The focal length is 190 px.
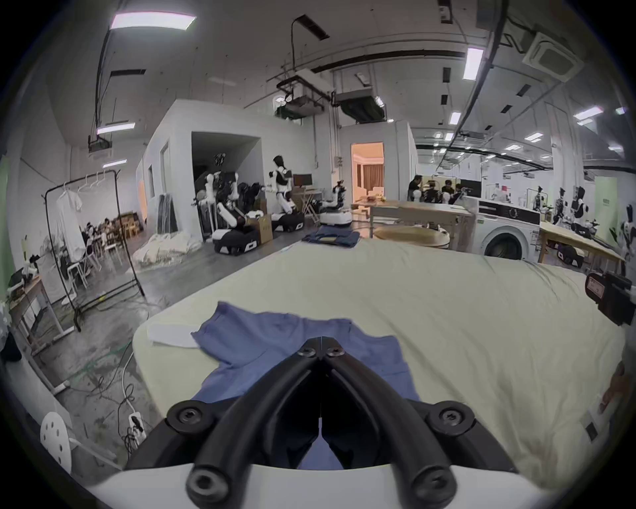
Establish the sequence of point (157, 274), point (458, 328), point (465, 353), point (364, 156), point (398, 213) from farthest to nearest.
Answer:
point (364, 156)
point (157, 274)
point (398, 213)
point (458, 328)
point (465, 353)

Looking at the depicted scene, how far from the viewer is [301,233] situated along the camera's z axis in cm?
361.3

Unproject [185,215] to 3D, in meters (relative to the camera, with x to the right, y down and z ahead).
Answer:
(-2.562, -0.773, 3.023)

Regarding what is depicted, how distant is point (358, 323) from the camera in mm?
399

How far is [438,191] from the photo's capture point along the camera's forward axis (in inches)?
87.99

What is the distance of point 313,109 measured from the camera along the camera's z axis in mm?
4670

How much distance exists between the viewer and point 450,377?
23.2cm

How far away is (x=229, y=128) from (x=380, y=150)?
488.1 cm

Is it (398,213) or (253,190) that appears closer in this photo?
(398,213)

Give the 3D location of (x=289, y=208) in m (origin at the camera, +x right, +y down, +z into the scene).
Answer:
(-0.568, -0.922, 3.659)

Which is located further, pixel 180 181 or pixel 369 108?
pixel 369 108

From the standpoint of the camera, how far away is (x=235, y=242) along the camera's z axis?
8.046 feet

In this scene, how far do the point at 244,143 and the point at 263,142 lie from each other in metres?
0.626

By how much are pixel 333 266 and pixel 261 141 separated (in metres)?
4.889

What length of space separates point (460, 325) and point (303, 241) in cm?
81.4

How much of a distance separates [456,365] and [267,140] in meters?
5.523

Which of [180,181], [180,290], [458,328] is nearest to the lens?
[458,328]

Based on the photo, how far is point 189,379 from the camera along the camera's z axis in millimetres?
245

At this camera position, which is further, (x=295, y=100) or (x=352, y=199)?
(x=352, y=199)

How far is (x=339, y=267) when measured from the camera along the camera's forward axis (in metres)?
0.685

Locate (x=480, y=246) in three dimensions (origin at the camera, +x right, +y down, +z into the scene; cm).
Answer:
(117.8, -6.2, 104.3)

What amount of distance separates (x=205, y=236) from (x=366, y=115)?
5503 millimetres

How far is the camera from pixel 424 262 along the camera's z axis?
2.318 ft
